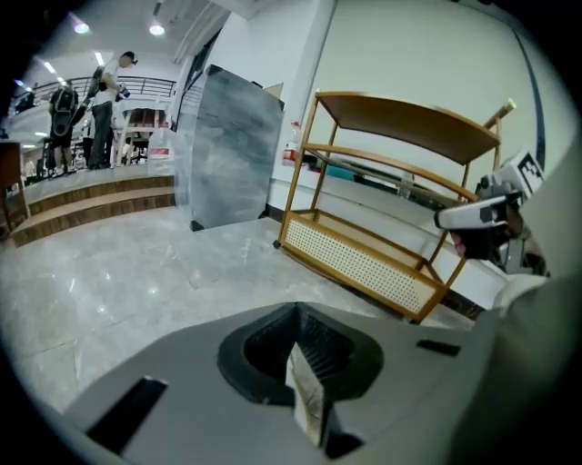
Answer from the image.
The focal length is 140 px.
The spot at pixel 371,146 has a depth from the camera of 680 millimetres.
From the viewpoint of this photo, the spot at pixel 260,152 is 755 millimetres away.
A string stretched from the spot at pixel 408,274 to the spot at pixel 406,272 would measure 9 millimetres.
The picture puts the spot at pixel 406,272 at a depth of 347 millimetres.
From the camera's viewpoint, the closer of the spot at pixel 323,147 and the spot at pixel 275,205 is the spot at pixel 323,147.
